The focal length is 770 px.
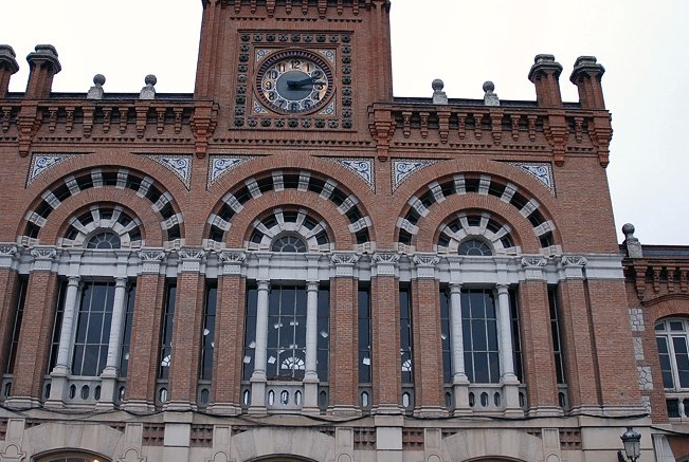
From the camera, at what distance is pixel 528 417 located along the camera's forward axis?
22957 millimetres

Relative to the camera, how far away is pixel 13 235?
2440cm

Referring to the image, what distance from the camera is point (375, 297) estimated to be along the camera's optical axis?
943 inches

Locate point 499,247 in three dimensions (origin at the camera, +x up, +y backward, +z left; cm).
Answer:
(-56, -2546, -505)

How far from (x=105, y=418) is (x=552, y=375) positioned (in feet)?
43.9

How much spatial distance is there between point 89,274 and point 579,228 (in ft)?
51.9

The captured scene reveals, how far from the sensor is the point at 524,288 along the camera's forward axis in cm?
2461

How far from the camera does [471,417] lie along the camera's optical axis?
22.7 metres

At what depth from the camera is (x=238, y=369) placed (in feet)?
75.6

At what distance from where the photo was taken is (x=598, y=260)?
24.8 m

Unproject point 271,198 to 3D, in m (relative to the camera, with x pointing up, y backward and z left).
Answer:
(1.08, -25.34, 2.40)

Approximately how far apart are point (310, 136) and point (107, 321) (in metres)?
8.96

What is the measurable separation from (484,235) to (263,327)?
25.8ft

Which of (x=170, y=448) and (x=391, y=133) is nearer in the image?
(x=170, y=448)

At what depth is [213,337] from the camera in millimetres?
23909

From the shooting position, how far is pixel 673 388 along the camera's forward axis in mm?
25496

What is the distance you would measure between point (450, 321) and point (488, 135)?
661 centimetres

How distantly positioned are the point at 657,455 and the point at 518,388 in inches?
196

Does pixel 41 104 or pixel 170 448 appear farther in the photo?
pixel 41 104

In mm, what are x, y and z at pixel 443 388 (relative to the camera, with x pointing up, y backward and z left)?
(-4760, -23327, -2998)

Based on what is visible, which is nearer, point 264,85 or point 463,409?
point 463,409
